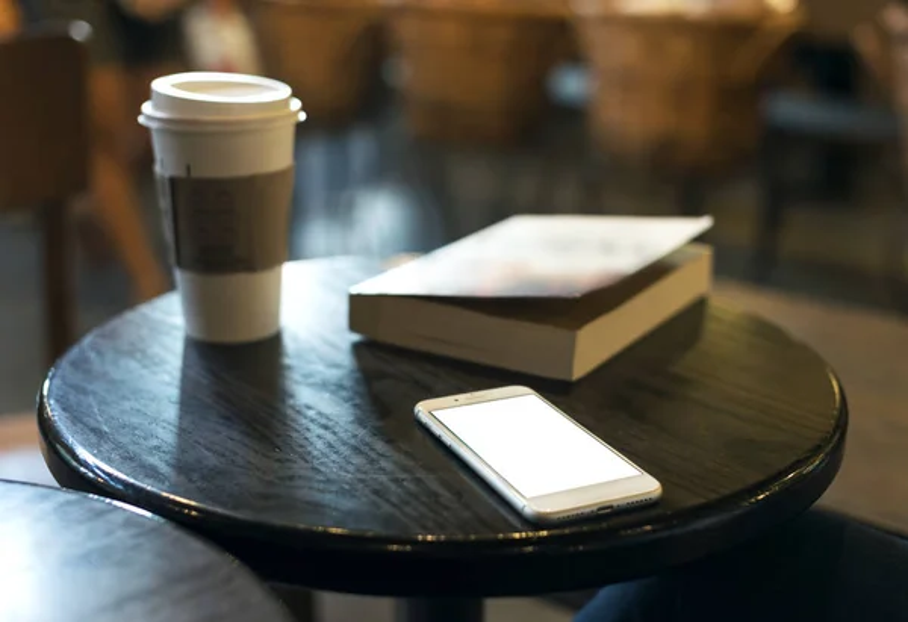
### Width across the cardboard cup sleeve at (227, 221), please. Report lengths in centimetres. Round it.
approximately 7 cm

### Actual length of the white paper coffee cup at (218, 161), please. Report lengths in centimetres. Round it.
approximately 15 cm

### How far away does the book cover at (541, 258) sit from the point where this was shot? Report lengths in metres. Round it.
approximately 0.96 m

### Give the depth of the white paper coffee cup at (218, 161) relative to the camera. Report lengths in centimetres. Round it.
approximately 90 cm

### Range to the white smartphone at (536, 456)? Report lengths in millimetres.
approximately 791 mm

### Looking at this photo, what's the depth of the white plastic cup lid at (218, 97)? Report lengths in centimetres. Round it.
approximately 91 cm

